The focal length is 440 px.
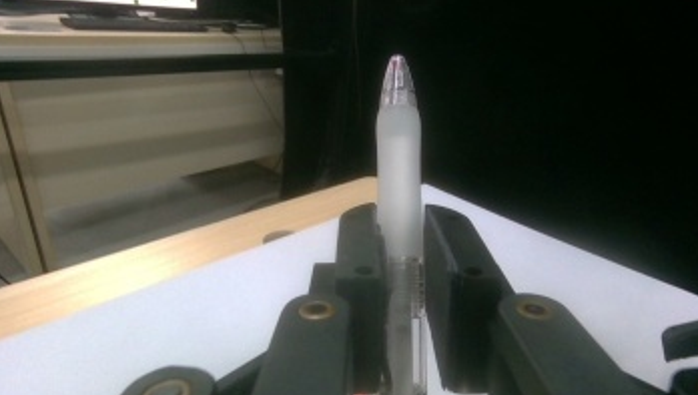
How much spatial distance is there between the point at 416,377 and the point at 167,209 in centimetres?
198.6

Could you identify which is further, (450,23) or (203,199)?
(203,199)

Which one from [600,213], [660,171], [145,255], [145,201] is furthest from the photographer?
[145,201]

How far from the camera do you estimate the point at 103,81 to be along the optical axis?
4.372 ft

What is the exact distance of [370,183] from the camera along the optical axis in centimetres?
70.0

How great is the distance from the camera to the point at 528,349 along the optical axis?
0.194 ft

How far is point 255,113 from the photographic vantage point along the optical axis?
179.1cm

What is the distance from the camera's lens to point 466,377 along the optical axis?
0.08 meters

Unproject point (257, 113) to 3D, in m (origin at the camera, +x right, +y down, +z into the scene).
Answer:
(-0.370, -0.341, 1.796)

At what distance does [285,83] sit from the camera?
1.62m

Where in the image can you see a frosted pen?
(396, 237)

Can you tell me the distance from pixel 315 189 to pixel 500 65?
0.89m

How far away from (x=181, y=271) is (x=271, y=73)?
145.1 cm

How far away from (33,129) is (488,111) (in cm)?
125.8

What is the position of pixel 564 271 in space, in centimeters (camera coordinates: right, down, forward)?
(23.6, 8.1, 46.7)

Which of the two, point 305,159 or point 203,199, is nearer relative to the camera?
point 305,159

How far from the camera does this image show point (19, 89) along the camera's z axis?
3.889ft

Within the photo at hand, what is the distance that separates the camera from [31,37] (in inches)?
45.48
